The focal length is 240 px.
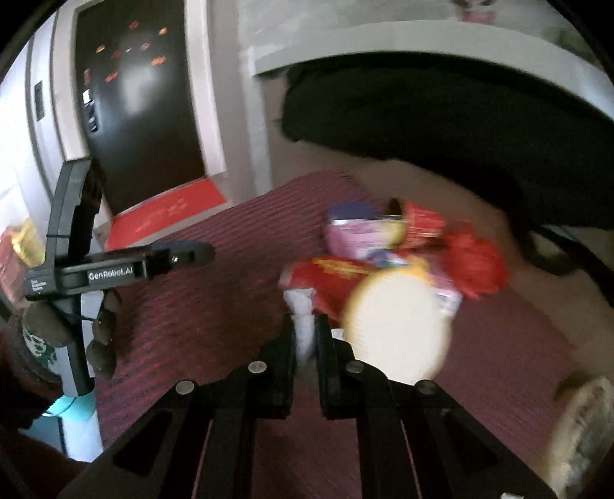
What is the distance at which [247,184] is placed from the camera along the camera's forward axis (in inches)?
30.31

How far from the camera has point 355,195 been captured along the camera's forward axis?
0.428m

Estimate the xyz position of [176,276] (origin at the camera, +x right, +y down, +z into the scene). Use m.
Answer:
(-0.184, 0.024, 0.300)

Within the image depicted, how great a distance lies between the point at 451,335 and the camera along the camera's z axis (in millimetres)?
211

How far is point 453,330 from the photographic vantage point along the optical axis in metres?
0.214

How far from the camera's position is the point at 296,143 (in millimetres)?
585

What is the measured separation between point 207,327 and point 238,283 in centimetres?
7.1

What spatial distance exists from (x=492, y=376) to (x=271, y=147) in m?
0.798

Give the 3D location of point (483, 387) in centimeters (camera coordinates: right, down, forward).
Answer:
(17.7, 12.6, 15.8)

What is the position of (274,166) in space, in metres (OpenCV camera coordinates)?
(-0.105, -0.316, 0.746)

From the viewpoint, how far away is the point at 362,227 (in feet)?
0.906

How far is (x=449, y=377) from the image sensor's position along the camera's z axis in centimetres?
17.6

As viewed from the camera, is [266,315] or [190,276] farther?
[190,276]

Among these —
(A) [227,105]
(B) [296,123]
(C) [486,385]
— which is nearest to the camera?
(C) [486,385]

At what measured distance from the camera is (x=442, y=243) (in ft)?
0.927

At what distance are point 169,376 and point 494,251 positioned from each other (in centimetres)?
37.9

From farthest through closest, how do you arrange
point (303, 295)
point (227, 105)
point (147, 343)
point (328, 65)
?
point (227, 105) → point (328, 65) → point (147, 343) → point (303, 295)

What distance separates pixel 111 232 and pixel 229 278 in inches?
73.90

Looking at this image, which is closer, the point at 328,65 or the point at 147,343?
the point at 147,343

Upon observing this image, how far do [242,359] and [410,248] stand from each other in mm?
241

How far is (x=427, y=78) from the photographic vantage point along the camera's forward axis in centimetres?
21.7

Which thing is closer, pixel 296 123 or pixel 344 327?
pixel 344 327

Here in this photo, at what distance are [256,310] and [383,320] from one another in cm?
14.2
